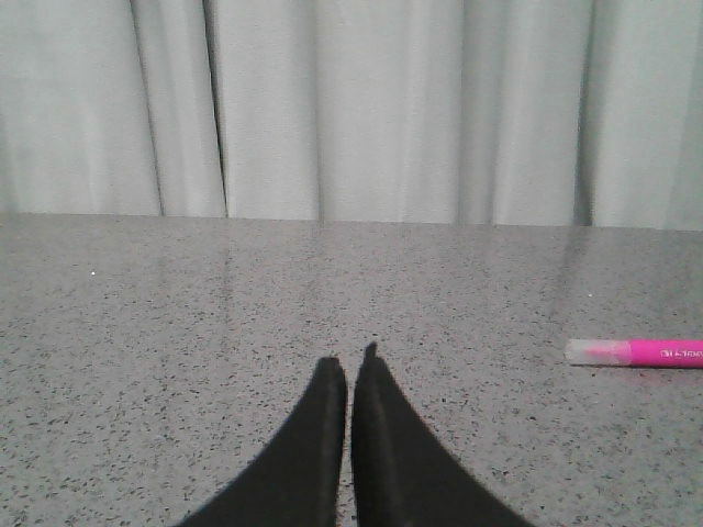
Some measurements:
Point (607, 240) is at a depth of 22.5 inches.
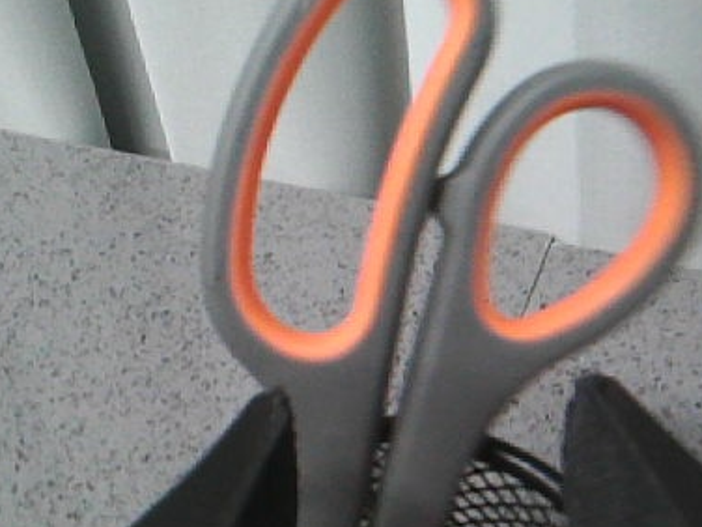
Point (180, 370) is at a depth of 12.6 inches.
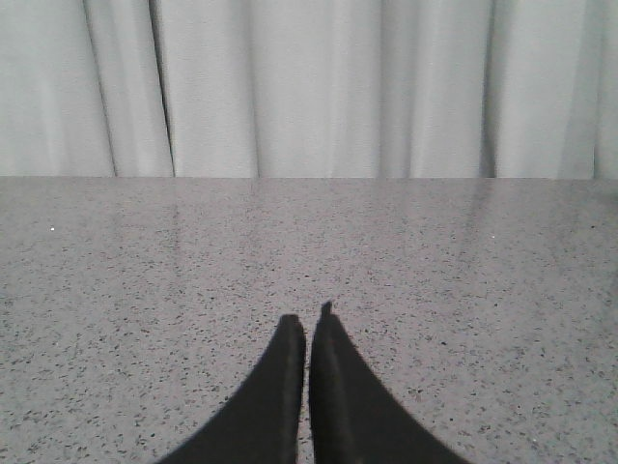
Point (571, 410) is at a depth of 9.3 inches.
